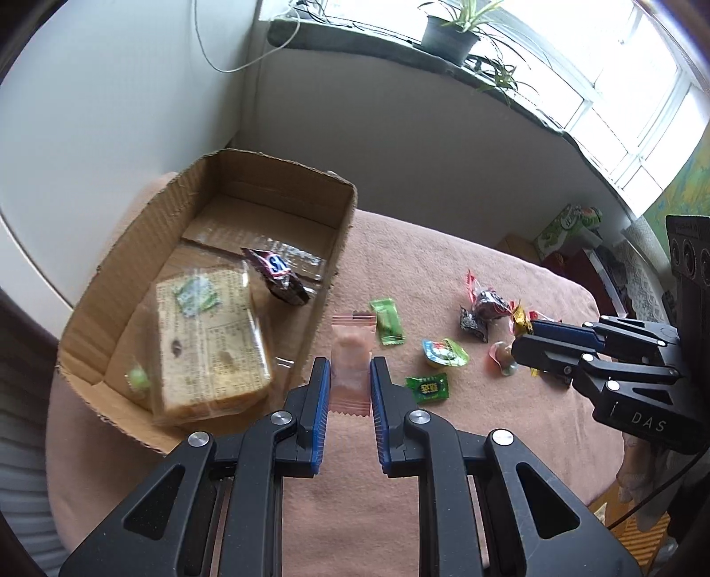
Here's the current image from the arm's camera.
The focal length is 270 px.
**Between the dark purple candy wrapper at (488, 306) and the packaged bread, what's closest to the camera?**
The packaged bread

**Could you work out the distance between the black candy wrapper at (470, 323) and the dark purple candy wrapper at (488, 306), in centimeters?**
2.9 centimeters

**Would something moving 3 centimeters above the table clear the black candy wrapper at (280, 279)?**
No

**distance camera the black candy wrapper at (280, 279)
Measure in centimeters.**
17.5 centimeters

